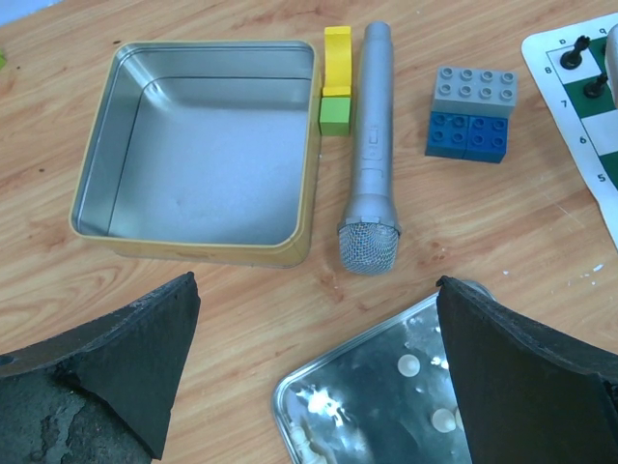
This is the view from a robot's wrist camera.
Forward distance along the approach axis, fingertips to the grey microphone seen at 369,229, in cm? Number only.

11.3

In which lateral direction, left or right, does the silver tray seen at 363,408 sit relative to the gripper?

right

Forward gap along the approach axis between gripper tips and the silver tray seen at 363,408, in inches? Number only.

0.5

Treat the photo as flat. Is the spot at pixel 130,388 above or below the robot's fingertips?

below

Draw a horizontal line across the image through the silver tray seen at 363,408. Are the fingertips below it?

no

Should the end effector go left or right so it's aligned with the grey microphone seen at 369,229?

right

